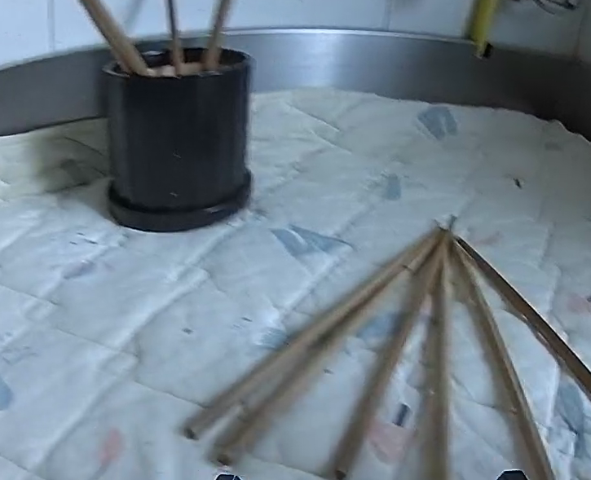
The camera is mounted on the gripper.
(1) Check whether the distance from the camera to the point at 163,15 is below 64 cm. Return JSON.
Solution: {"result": true}
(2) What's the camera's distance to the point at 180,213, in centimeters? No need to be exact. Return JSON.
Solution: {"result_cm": 34}
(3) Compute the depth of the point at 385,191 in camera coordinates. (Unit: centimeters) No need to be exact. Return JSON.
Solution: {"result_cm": 41}
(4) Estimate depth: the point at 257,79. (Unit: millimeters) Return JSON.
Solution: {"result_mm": 452}
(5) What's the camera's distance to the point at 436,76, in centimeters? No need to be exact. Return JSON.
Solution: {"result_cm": 52}
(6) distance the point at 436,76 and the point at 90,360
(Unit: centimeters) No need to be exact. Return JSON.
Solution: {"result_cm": 46}
